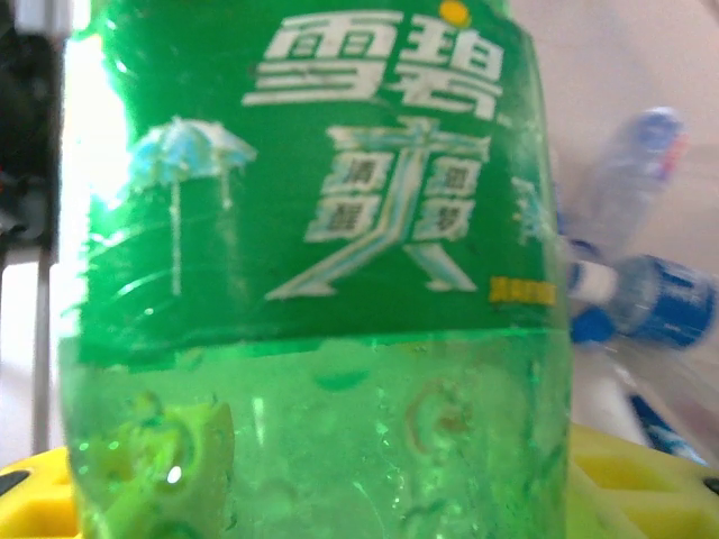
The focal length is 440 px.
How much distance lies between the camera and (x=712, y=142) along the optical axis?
1.440 ft

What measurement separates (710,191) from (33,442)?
1.902 ft

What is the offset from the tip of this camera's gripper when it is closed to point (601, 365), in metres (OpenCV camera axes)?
(0.158, 0.029, 0.192)

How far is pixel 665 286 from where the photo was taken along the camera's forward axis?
294 mm

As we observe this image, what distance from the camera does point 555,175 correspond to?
0.396m

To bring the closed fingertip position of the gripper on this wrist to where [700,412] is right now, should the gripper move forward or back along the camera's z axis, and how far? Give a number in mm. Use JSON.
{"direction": "forward", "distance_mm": 188}

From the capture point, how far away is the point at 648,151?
0.355 m

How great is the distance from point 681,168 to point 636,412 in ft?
0.884

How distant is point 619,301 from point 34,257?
0.414 meters

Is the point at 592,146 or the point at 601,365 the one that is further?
the point at 592,146

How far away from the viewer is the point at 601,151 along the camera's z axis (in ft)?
1.355

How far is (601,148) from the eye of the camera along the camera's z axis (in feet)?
1.359

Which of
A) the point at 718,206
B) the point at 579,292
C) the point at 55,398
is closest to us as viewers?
the point at 55,398

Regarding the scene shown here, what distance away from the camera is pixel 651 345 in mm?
307

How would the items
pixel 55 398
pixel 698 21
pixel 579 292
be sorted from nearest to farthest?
pixel 55 398, pixel 579 292, pixel 698 21

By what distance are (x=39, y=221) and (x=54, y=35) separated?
0.612ft

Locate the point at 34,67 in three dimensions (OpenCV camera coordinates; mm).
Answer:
(-266, -166, 360)

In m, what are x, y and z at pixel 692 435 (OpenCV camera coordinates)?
(0.210, 0.104, 0.274)

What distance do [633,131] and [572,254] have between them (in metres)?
0.141

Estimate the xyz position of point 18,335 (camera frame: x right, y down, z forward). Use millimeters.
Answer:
(-224, 43, 289)

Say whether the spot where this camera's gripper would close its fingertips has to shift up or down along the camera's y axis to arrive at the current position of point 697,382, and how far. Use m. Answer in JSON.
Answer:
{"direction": "down", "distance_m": 0.052}

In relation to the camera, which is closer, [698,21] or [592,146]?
[592,146]

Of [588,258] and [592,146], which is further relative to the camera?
[592,146]

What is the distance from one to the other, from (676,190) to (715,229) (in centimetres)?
4.7

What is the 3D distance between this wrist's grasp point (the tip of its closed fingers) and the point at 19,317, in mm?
302

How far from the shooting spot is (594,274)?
31.1 cm

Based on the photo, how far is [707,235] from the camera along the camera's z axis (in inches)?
15.44
